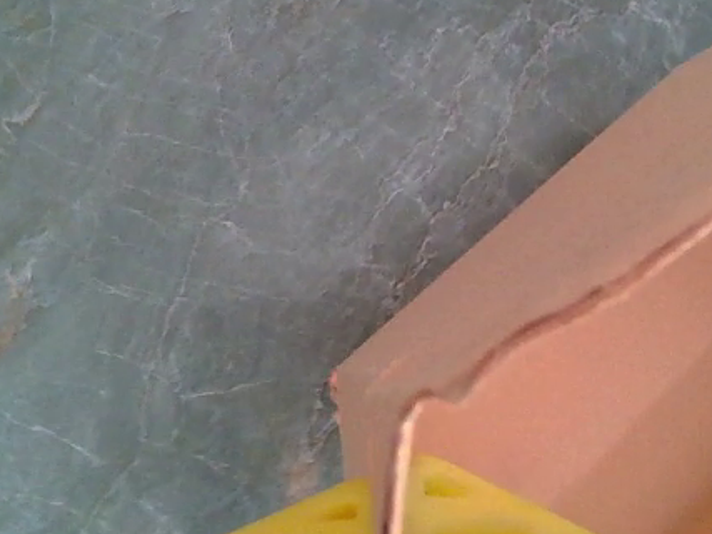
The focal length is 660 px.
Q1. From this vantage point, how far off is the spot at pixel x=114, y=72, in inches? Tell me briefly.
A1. The spot at pixel x=114, y=72 lies at roughly 8.2in from the camera.

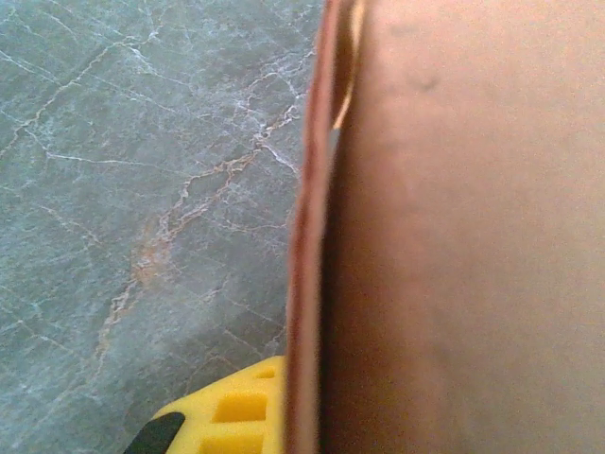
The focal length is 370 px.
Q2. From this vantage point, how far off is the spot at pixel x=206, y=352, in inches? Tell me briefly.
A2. The spot at pixel x=206, y=352 lies at roughly 4.2in from the camera.

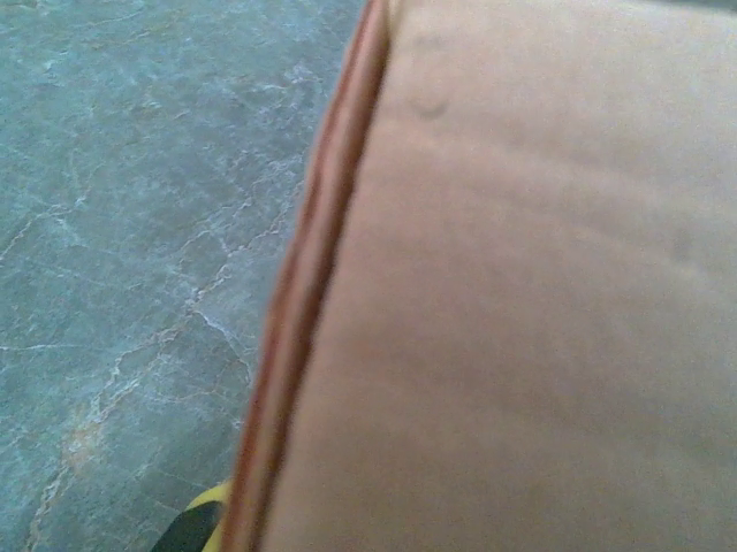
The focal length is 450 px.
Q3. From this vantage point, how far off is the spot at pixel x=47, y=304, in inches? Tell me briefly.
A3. The spot at pixel x=47, y=304 lies at roughly 6.2in from the camera.

